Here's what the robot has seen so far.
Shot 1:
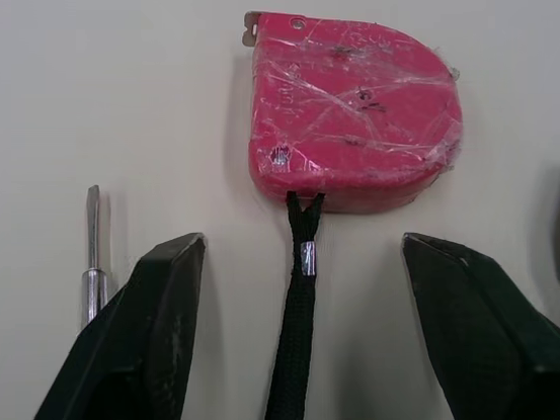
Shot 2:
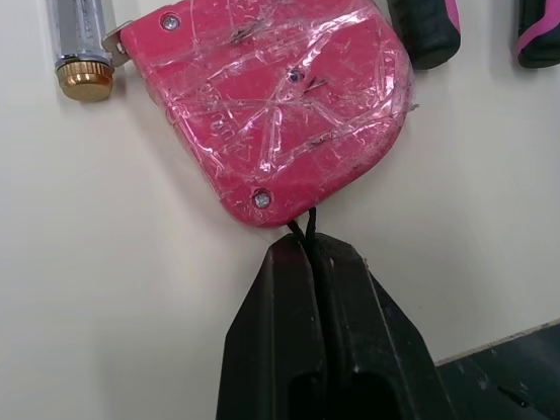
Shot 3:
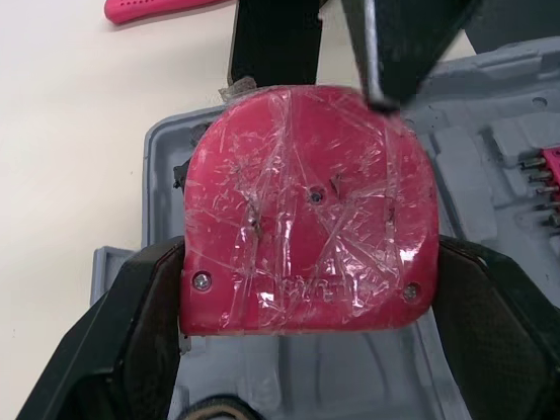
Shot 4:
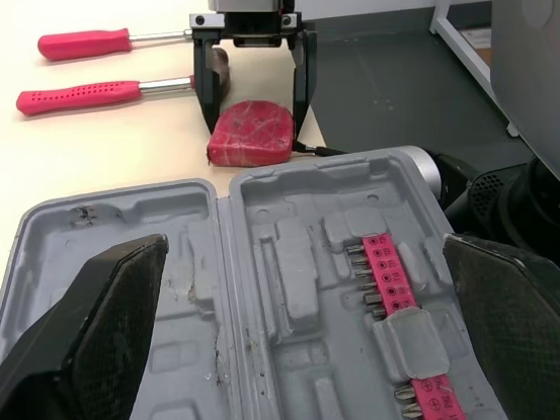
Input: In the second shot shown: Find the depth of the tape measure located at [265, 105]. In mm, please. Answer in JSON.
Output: {"result_mm": 90}
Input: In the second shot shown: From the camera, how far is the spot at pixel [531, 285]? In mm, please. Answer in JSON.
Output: {"result_mm": 105}
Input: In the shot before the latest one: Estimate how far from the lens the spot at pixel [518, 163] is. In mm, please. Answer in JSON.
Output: {"result_mm": 191}
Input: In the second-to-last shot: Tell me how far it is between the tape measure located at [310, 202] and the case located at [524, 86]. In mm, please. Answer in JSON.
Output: {"result_mm": 185}
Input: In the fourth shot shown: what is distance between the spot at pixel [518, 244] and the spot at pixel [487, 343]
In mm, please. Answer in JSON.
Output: {"result_mm": 164}
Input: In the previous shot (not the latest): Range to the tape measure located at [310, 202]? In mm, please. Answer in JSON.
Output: {"result_mm": 89}
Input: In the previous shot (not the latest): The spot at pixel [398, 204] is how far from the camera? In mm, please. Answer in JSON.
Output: {"result_mm": 90}
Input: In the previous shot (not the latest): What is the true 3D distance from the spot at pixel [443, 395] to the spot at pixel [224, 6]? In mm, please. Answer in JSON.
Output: {"result_mm": 280}
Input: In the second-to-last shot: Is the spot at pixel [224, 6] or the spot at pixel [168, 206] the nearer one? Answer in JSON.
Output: {"result": "spot at pixel [168, 206]"}
